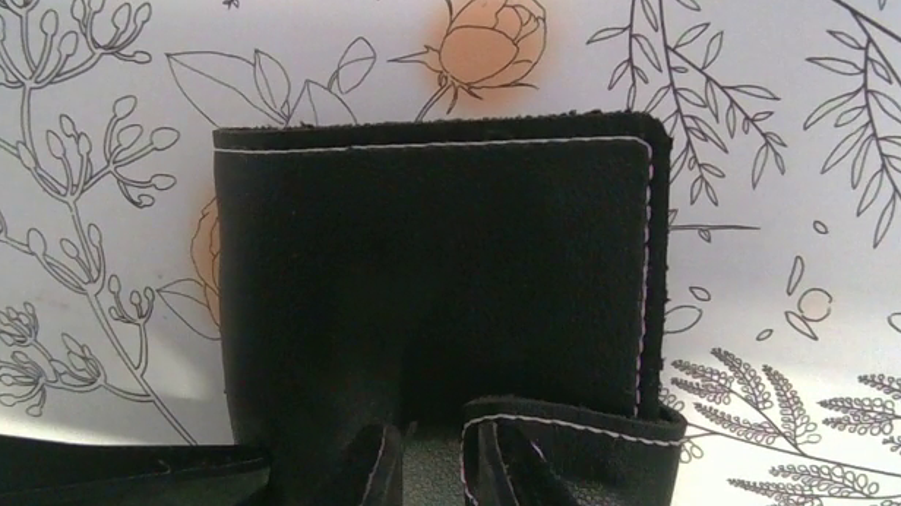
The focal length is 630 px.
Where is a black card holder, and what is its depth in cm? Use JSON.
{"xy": [443, 249], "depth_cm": 10.3}
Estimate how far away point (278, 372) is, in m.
0.116
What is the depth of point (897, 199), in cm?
10.4
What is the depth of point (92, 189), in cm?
12.4
